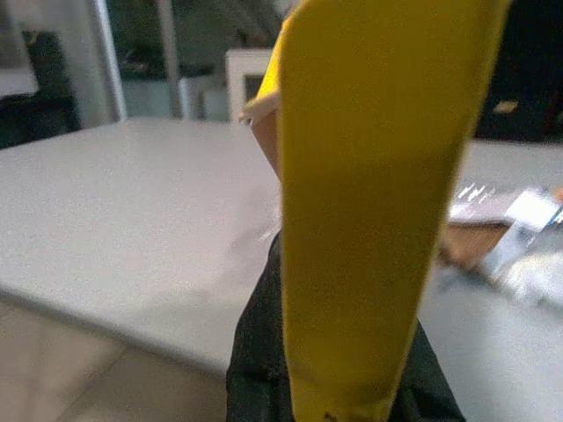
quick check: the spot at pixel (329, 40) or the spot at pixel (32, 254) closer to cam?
the spot at pixel (329, 40)

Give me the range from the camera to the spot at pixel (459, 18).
About 1.7 inches.

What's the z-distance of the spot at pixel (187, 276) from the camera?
I'd say 13.0 inches.

